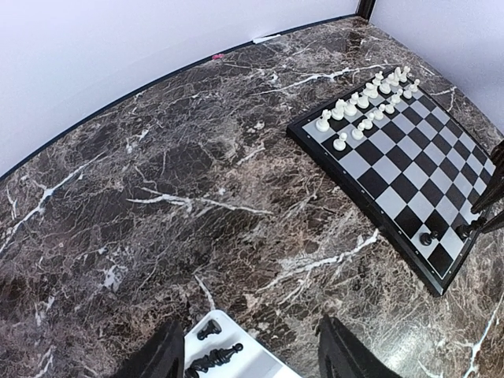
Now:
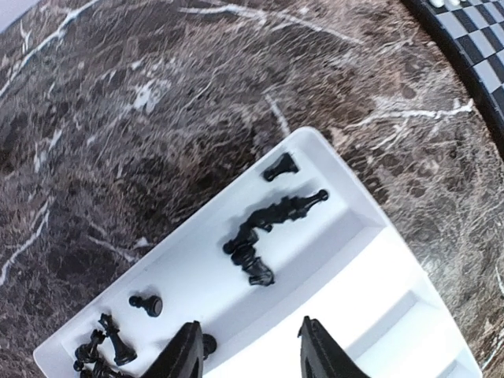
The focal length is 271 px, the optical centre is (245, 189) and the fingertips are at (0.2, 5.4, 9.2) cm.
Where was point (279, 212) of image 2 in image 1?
[209, 361]
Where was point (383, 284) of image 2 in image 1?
out of view
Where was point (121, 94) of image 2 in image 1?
[94, 274]
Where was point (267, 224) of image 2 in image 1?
[203, 368]
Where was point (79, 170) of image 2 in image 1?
[71, 329]
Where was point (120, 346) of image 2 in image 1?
out of view
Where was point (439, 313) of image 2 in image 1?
out of view
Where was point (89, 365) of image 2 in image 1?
out of view
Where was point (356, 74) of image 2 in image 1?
[264, 244]
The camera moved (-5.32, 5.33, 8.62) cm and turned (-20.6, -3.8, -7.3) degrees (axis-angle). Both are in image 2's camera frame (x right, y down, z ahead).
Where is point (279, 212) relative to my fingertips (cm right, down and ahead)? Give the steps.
Match in image 1: (209, 361)
Lens distortion: too large to triangulate
Estimated depth ≈ 17.4 cm
Right of the camera = (x − centre x) × depth / focal length = (279 − 245) × 17.4 / 271 = 2.2 cm
Down from the camera = (y − centre y) × depth / focal length = (212 − 189) × 17.4 / 271 = 1.5 cm
Offset = (right, down, depth) − fingertips = (2.2, 1.5, 17.4) − (0.2, 5.4, 9.2) = (2.0, -3.9, 8.2) cm
Between the fingers? no
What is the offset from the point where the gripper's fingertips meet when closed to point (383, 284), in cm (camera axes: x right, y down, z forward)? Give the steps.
Match in image 1: out of view, so can't triangulate
Estimated depth ≈ 17.3 cm
Right of the camera ≈ 10.2 cm
Down from the camera ≈ 7.0 cm
Offset = (right, down, depth) − fingertips = (10.2, 7.0, 17.3) − (0.2, 5.4, 9.2) = (10.0, 1.6, 8.1) cm
Between the fingers? no
